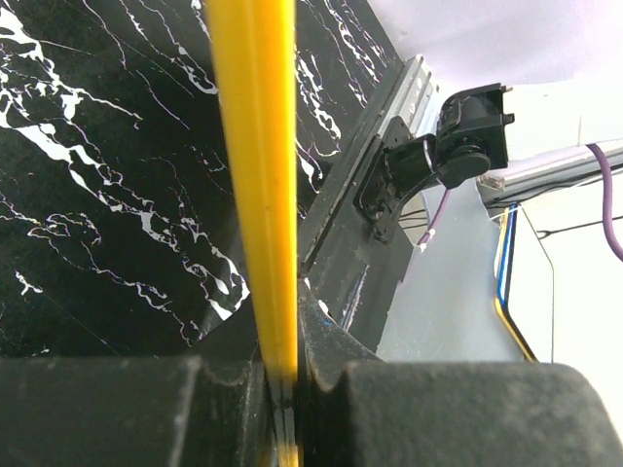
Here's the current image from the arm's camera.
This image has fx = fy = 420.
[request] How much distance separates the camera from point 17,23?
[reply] Its depth is about 9.3 in.
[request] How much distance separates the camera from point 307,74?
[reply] Its depth is about 18.0 in.
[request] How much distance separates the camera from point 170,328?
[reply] Its depth is about 10.5 in.
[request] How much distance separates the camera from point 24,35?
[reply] Its depth is about 9.4 in.
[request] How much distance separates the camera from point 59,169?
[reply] Its depth is about 9.3 in.
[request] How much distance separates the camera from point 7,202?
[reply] Its depth is about 8.4 in.
